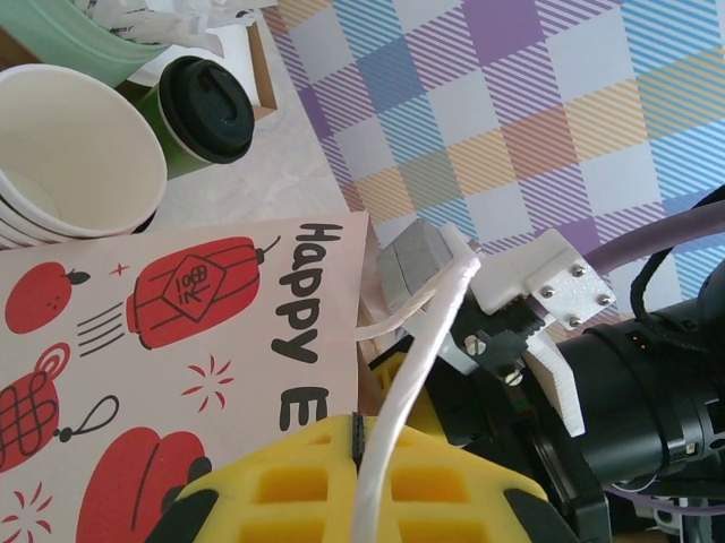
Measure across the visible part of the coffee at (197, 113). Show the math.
True size ≈ 8.5 cm
Opposite edges: (173, 61), (221, 164)
Size in the image = sqrt((221 - 173)^2 + (164 - 61)^2) = 114 px
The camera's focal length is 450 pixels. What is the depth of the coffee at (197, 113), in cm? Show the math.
Depth = focal length * true size / size in the image = 450 * 8.5 / 114 = 33.6 cm
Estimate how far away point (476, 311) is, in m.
0.123
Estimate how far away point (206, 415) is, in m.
0.139
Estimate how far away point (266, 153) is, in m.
0.588
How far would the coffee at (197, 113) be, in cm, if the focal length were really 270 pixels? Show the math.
Depth = focal length * true size / size in the image = 270 * 8.5 / 114 = 20.1 cm
